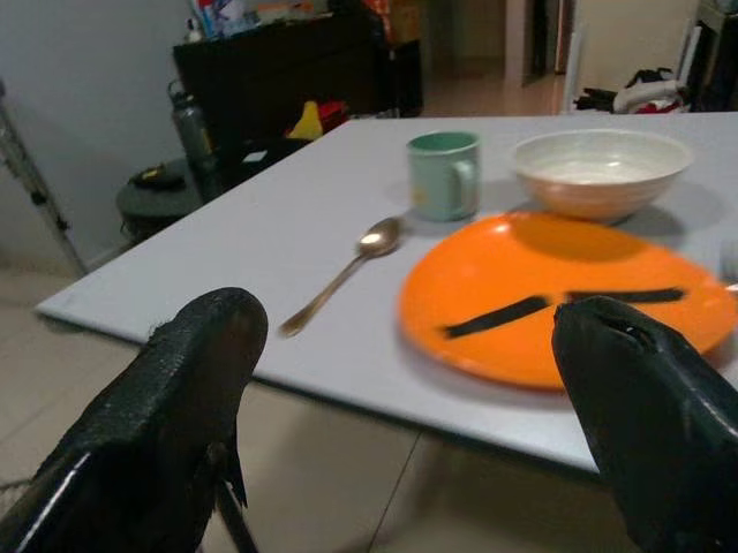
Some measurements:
How do the surface at x=635, y=274 and the surface at x=682, y=225 compare, which is closer to the camera? Answer: The surface at x=635, y=274.
What's the distance from my viewpoint to the surface at x=401, y=222? Give it in centimetres. No need to be exact. Answer: Approx. 51 cm.
Say the depth of the surface at x=615, y=341. Give it in centimetres. No need to be exact. Answer: Approx. 8 cm.
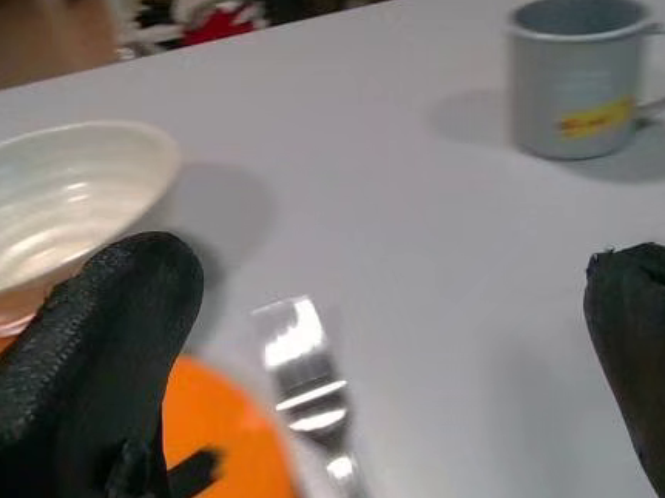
What's the distance from my viewpoint to the surface at x=409, y=267? Give it in centimetres. No need to be exact. Answer: Approx. 33 cm.
Say the depth of the surface at x=273, y=211. Give it in centimetres. No need to be exact. Answer: Approx. 39 cm.
